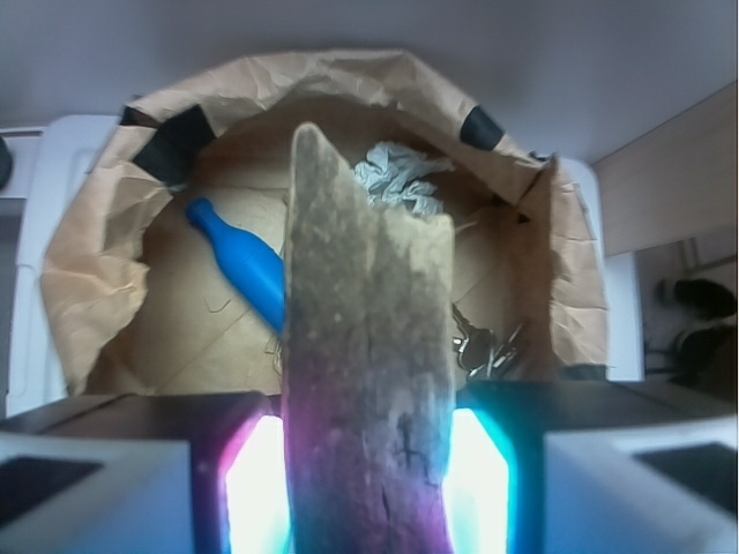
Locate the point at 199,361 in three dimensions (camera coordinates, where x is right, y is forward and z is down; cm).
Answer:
(-9.2, 22.9, 4.8)

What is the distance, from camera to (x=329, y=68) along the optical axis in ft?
0.57

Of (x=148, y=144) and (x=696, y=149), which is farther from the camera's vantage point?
(x=696, y=149)

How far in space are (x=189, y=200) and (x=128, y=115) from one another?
10.1 centimetres

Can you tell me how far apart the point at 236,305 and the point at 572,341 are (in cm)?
18.5

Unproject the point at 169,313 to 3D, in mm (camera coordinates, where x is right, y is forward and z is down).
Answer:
(-111, 230, 19)

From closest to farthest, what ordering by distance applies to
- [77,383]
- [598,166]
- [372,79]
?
[77,383] → [372,79] → [598,166]

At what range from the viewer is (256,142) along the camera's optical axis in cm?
24.3

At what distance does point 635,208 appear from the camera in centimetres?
25.6

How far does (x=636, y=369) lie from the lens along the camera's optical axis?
0.934 ft

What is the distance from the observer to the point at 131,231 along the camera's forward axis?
145 millimetres

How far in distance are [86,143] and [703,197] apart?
0.38 metres

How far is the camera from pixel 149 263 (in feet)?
0.76

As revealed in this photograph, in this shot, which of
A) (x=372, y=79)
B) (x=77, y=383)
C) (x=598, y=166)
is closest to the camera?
(x=77, y=383)

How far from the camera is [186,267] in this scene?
235mm

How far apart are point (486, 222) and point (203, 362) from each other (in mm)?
212

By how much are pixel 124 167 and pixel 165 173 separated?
0.051 feet

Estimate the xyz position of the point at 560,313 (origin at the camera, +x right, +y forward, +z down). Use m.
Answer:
(0.096, 0.171, 0.014)

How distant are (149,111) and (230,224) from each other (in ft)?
0.34

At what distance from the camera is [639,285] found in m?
0.29

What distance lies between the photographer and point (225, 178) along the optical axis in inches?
9.64

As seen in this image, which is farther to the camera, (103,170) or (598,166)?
(598,166)

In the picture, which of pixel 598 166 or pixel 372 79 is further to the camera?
pixel 598 166
